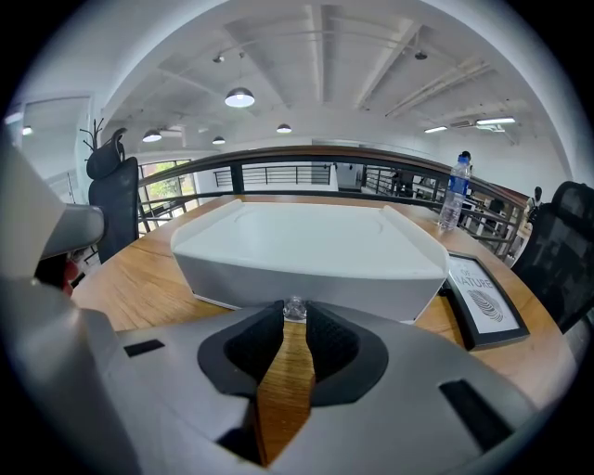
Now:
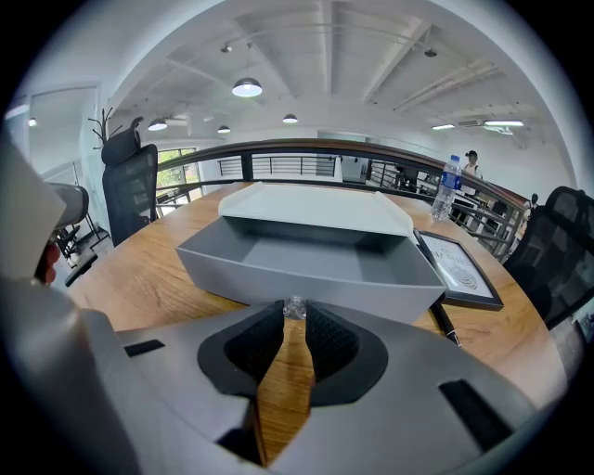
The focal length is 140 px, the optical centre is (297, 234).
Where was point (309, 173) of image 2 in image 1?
[304, 183]
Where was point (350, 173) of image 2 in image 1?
[345, 181]
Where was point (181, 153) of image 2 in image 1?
[176, 164]
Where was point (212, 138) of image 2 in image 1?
[207, 149]
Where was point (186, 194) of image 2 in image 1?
[181, 205]
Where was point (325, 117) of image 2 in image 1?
[318, 125]
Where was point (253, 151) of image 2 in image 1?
[248, 161]
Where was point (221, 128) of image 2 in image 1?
[216, 139]
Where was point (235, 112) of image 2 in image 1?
[229, 123]
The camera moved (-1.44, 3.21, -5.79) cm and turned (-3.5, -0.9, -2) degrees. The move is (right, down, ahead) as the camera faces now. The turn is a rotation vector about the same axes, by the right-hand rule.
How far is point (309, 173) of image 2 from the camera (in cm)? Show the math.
In image 1: (304, 183)
Lens distortion: small
With the camera's turn undone = (304, 183) rotated by (3.5, 0.9, 2) degrees = (308, 173)
Parallax in x = 308 - 309 = -1 px, too small to triangulate
Depth ≈ 574.1 cm
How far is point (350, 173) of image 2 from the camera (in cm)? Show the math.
In image 1: (345, 181)
Lens distortion: small
With the camera's turn undone = (345, 181) rotated by (3.5, 0.9, 2) degrees = (351, 172)
Parallax in x = 351 - 350 = 1 px, too small to triangulate
Depth ≈ 555.8 cm
